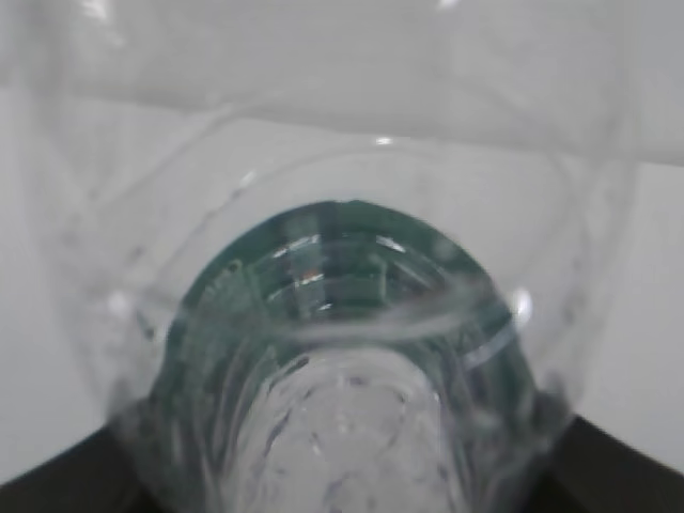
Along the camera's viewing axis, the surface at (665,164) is 0.40 metres out.
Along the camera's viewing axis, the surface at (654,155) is 0.41 metres out.
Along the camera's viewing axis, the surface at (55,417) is 0.24 metres out.
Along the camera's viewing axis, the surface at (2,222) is 0.32 metres out.
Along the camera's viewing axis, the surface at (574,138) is 0.40 metres out.
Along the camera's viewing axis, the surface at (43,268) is 0.30 metres out.
